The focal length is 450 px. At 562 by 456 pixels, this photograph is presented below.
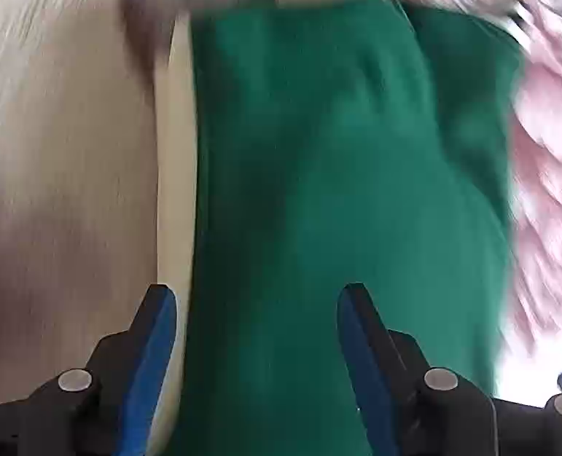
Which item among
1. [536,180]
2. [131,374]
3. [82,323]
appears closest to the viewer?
[131,374]

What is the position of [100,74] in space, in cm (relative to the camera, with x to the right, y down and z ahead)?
(-10.9, -9.1, 24.5)

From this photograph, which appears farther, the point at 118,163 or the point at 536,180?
the point at 536,180

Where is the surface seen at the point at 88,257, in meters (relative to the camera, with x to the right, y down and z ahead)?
(-0.108, 0.019, 0.239)

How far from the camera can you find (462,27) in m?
0.299

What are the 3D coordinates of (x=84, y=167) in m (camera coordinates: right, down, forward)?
(-0.112, -0.033, 0.240)

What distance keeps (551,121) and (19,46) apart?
49.0 cm

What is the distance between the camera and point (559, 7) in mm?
503

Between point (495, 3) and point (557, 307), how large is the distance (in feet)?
1.135

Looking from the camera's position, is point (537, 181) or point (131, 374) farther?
point (537, 181)

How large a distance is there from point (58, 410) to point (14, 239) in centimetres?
18.5

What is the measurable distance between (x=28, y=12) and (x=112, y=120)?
92 millimetres

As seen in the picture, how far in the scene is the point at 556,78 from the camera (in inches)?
17.35

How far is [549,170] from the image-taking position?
16.11 inches

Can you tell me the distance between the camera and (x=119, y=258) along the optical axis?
0.247 m

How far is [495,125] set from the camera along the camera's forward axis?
0.291m

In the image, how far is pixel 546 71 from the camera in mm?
432

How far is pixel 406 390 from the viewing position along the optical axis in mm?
84

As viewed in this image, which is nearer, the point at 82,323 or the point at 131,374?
the point at 131,374

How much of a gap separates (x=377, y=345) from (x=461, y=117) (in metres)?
0.237

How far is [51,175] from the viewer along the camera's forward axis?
0.757 feet

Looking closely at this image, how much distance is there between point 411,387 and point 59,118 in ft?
0.770

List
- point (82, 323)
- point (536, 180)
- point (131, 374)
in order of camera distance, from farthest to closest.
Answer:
point (536, 180), point (82, 323), point (131, 374)
